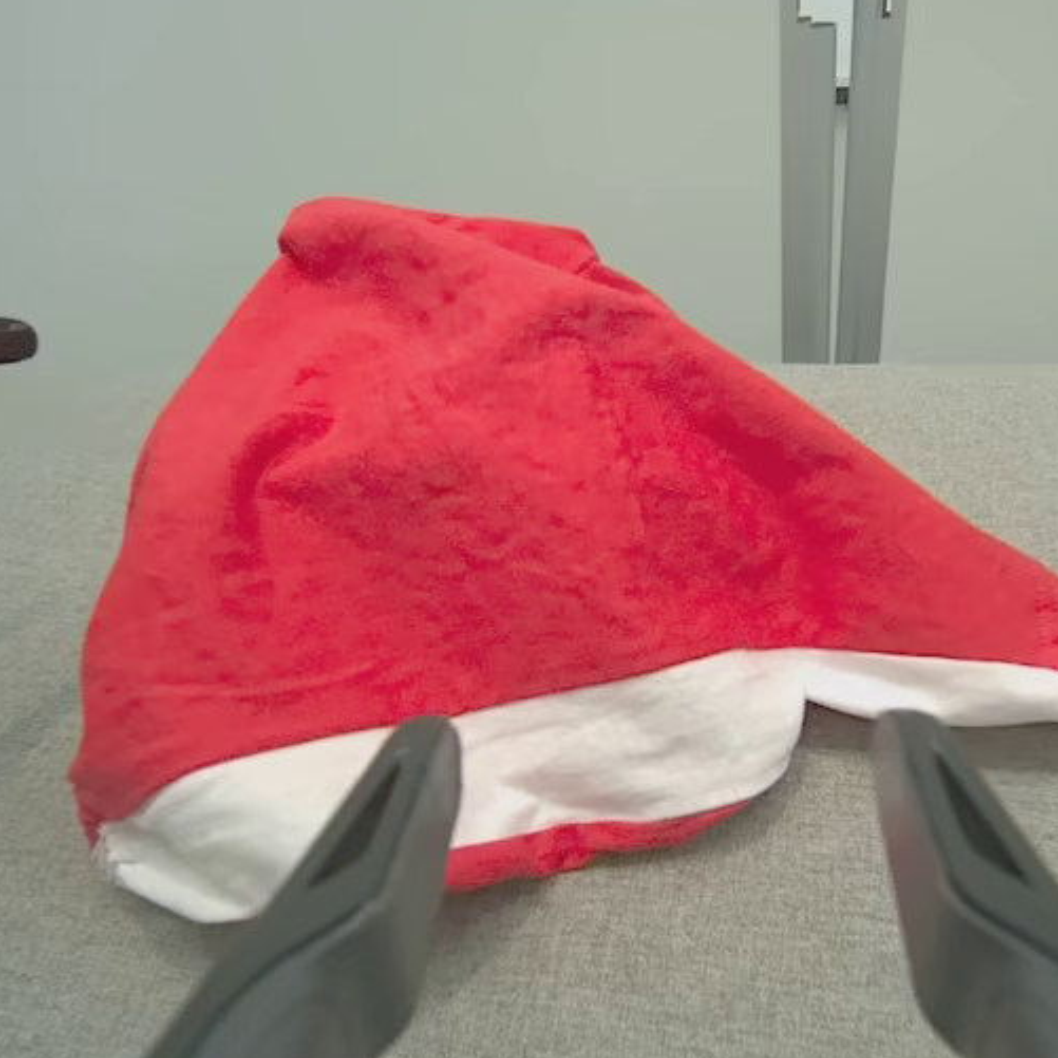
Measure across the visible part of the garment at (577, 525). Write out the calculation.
Actual span ≈ 16.7 cm
Opposite edges: (532, 225), (626, 847)
Apparent span = √((626 - 532)² + (847 - 225)²) = 629 px
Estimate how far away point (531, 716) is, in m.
0.250
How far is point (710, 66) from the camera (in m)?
0.685
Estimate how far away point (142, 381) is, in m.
0.536
